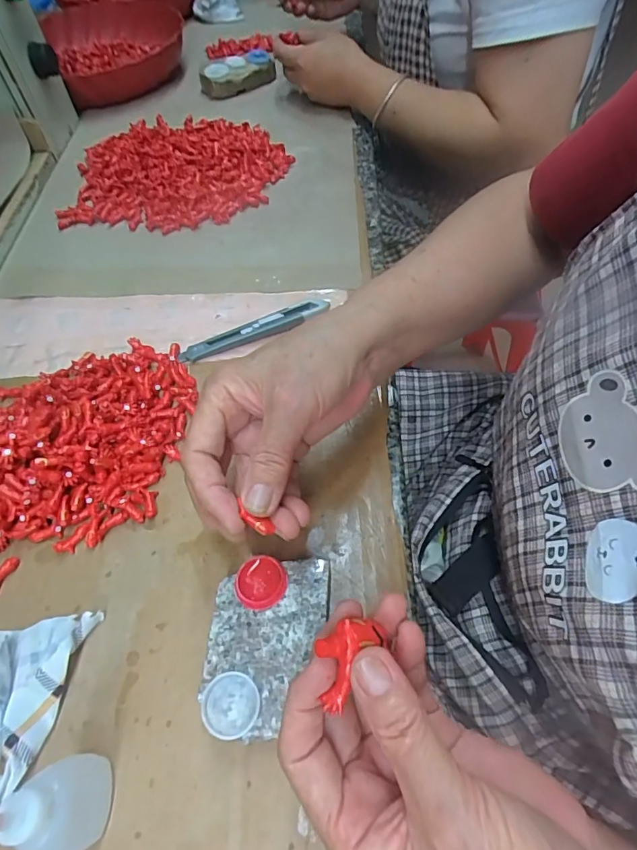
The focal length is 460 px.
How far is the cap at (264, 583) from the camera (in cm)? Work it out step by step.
Edge pixels: (261, 555), (261, 611)
Actual span ~ 3.0 cm
Apparent span = 611 - 555 = 56 px
Depth = focal length * actual span / apparent span = 460 * 3.0 / 56 = 24.6 cm
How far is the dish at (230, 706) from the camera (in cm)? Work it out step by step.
Edge pixels: (230, 671), (230, 741)
Actual span ~ 3.3 cm
Apparent span = 741 - 671 = 70 px
Depth = focal length * actual span / apparent span = 460 * 3.3 / 70 = 21.7 cm
